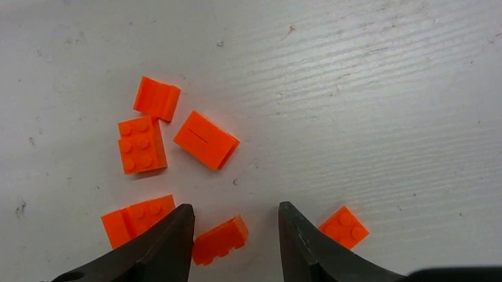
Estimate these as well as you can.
Which side should I shove the small orange lego @ <344, 228> from, left or right, so it slides out of the frame across the closer side edge?
Options: right | left
left
Which way, left or right in the image, would the small orange lego @ <344, 228> be shoved if the small smooth orange brick @ <230, 235> were pushed straight into it?
Options: right | left
right
